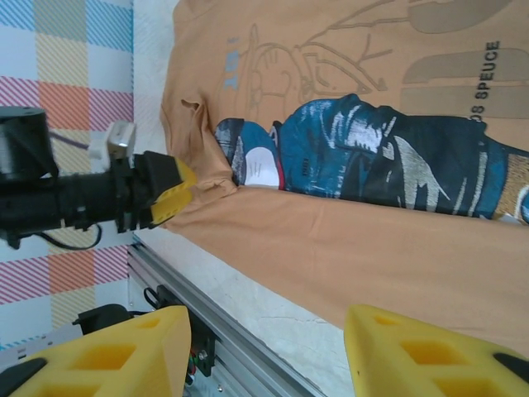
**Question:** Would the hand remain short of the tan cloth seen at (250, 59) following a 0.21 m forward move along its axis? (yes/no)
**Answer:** Yes

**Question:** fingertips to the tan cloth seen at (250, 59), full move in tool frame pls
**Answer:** Left by 0.014 m, then up by 0.054 m, then forward by 0.308 m

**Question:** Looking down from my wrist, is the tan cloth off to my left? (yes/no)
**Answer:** Yes

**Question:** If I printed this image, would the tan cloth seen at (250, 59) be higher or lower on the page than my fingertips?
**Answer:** Higher

